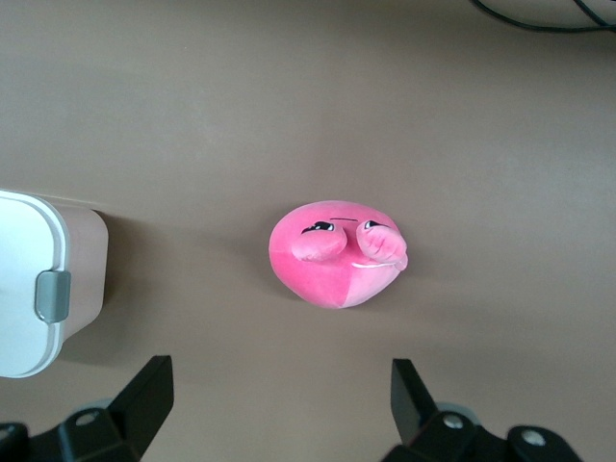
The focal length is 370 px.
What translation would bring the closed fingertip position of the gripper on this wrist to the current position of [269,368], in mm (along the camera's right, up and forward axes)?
(-56, -164, 450)

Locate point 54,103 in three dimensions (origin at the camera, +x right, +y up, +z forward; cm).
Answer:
(-40.8, 20.6, 58.7)

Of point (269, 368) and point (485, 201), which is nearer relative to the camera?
point (485, 201)

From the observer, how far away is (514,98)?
0.552 metres

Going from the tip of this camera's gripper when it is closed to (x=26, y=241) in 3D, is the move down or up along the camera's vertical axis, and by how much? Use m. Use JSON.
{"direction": "up", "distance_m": 0.049}

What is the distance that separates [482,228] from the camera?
0.574 m

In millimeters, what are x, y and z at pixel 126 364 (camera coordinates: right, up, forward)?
(-311, -223, 626)

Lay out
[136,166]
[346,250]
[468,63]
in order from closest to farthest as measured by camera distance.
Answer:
1. [346,250]
2. [468,63]
3. [136,166]

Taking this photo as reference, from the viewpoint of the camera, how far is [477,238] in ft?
1.888

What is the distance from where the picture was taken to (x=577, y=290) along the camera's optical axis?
0.575 meters

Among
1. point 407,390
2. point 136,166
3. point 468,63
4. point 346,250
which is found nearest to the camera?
point 407,390

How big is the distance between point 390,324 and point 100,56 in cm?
62.3

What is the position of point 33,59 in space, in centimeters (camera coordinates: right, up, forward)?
(-43.7, 27.3, 58.2)

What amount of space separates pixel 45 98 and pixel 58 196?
0.156m

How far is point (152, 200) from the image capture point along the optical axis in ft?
1.953

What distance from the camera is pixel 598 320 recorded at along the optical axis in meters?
0.578

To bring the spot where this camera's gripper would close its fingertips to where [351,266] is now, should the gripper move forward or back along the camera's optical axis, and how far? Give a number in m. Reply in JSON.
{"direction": "forward", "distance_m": 0.270}

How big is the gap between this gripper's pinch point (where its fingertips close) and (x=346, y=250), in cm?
27.0

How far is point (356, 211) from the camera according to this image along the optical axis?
47.7 cm

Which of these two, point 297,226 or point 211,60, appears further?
point 211,60

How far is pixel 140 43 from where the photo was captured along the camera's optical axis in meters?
0.572

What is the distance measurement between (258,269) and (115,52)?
1.332 ft

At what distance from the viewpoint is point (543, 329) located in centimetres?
58.4

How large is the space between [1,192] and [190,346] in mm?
341

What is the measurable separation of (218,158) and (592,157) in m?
0.570

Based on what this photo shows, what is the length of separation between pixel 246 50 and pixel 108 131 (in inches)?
10.00
